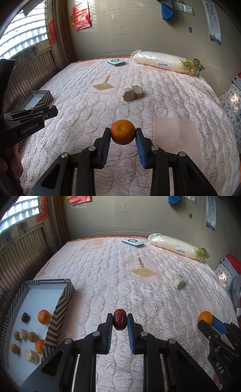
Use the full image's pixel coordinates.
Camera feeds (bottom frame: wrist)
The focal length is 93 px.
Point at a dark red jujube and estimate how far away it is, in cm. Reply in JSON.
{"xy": [119, 321], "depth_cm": 11.1}
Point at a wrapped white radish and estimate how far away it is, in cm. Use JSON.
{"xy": [175, 246], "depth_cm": 31.2}
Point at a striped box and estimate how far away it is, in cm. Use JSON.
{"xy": [60, 304], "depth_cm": 14.8}
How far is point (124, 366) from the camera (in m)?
0.113
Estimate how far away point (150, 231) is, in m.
0.575
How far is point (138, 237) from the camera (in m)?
0.452
